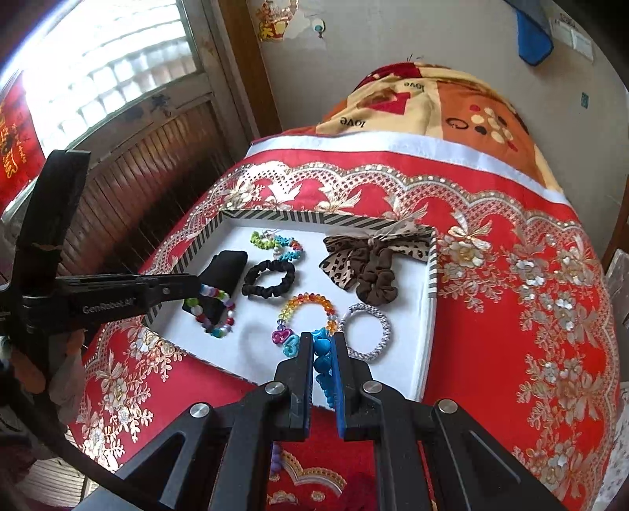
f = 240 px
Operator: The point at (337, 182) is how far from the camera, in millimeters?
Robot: 378 millimeters.
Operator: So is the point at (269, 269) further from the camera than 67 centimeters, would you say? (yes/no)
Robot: No.
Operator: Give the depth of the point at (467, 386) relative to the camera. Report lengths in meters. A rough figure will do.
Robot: 0.18 meters.
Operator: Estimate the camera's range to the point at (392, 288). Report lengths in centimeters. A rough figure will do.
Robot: 24 centimeters.
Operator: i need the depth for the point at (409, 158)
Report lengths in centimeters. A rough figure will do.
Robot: 35 centimeters.
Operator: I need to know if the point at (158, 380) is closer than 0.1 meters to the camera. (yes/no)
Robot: No.
